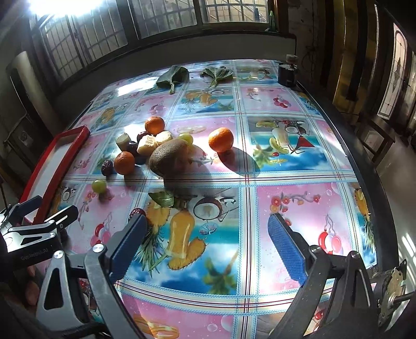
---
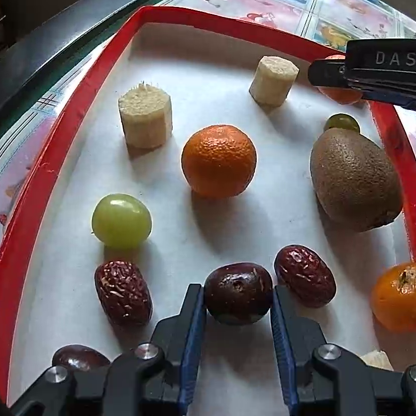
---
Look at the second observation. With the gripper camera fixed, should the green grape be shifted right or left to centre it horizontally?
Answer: right
